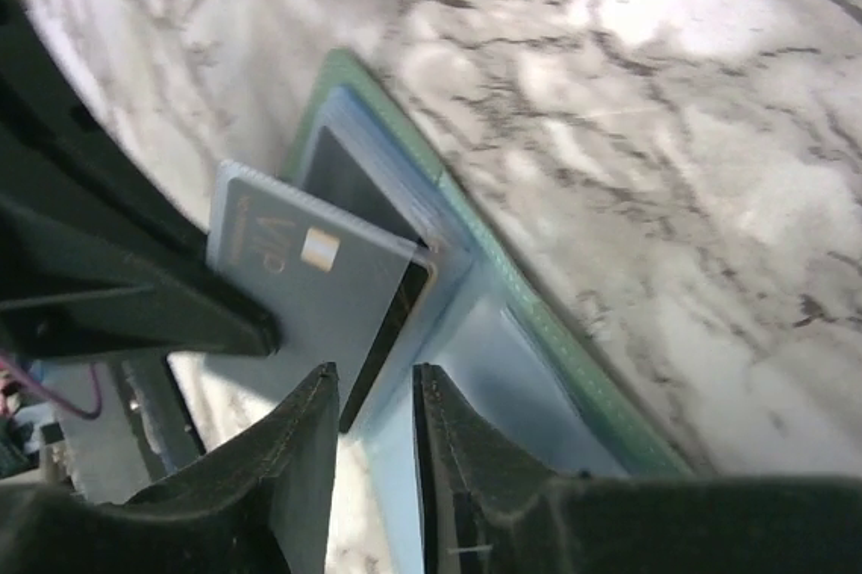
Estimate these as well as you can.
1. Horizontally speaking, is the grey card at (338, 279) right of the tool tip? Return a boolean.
False
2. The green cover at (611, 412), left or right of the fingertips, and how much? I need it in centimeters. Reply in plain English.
Seen from the wrist camera, the green cover at (611, 412) is offset from the fingertips by 5.2 cm right.
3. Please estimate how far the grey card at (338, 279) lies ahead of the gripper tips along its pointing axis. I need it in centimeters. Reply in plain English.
In the pointing direction, the distance still to close between the jaws and the grey card at (338, 279) is 2.5 cm.
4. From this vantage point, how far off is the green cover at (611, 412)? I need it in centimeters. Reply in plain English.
The green cover at (611, 412) sits 13.1 cm from the camera.
